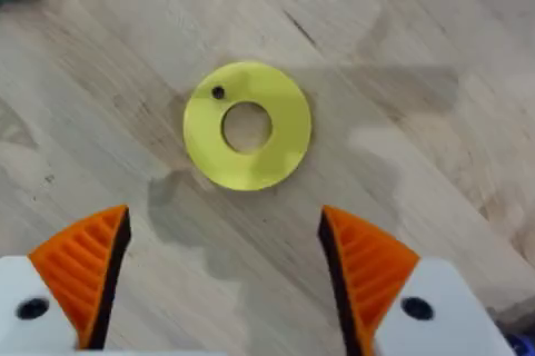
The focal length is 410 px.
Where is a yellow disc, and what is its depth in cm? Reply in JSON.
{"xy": [247, 125], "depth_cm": 29.5}
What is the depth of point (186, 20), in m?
0.283
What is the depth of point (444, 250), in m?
0.311
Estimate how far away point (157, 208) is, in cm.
32.0
